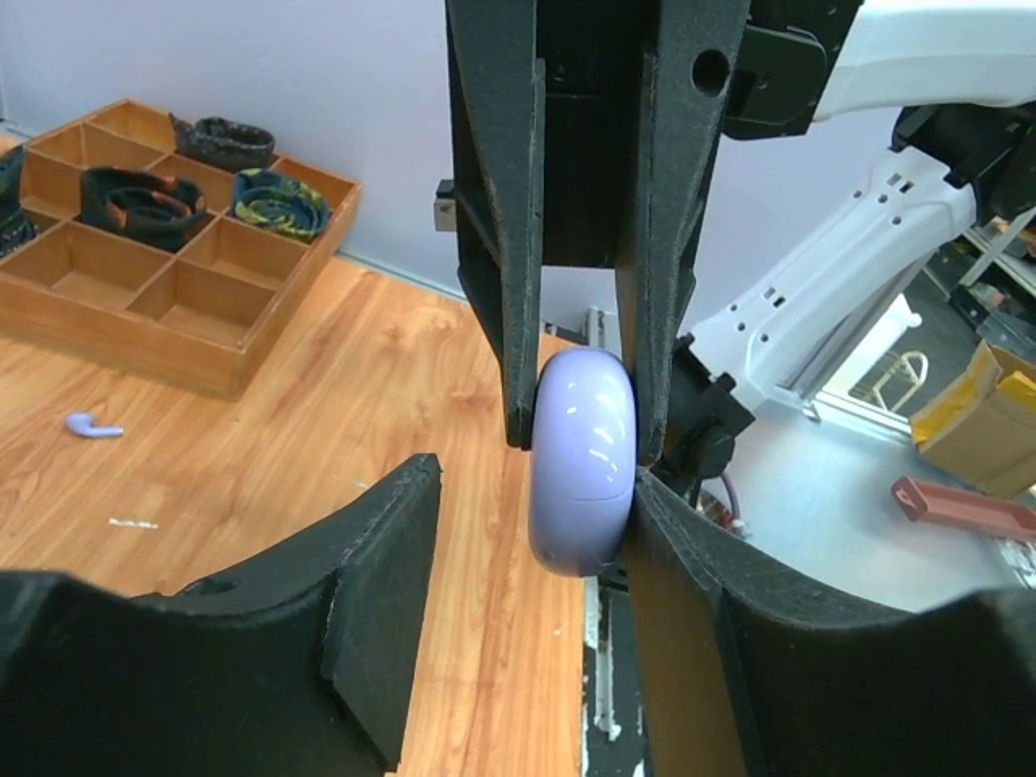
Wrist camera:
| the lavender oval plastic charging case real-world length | 2 in |
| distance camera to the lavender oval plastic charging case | 5 in |
